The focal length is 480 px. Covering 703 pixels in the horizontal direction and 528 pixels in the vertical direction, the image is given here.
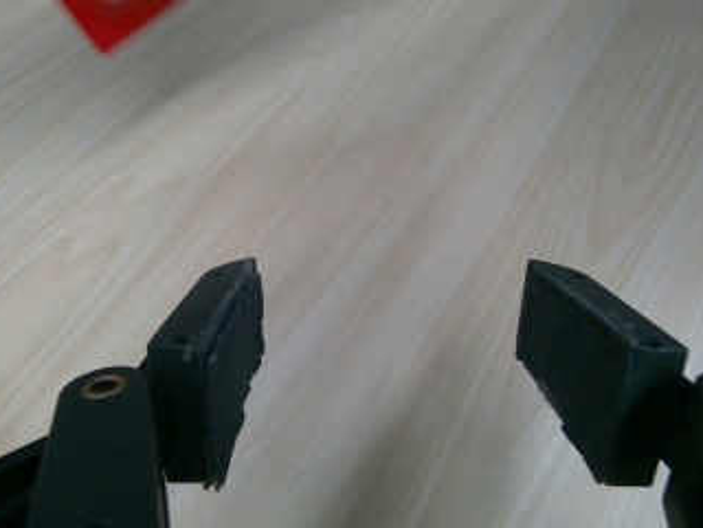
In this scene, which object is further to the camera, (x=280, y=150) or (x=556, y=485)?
(x=280, y=150)

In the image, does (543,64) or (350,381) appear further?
(543,64)

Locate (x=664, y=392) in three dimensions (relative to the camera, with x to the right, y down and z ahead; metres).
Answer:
(0.047, 0.019, 0.071)

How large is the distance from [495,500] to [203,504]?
0.090m

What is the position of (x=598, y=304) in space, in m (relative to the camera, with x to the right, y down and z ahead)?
(0.042, 0.007, 0.082)

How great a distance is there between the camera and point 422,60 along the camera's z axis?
0.243 meters

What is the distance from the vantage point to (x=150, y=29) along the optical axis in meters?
0.274

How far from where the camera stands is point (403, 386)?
6.37 inches

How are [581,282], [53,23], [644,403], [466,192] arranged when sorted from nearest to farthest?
[644,403] < [581,282] < [466,192] < [53,23]

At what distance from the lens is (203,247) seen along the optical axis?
7.69 inches

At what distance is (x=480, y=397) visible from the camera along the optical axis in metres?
0.158

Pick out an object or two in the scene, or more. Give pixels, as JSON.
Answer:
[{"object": "pouch", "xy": [108, 18]}]

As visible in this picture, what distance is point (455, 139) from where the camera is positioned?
0.214 metres

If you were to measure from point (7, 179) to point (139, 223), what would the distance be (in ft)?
0.254

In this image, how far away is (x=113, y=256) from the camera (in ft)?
0.644

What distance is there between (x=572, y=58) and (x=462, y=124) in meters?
0.072

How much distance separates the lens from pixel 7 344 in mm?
180
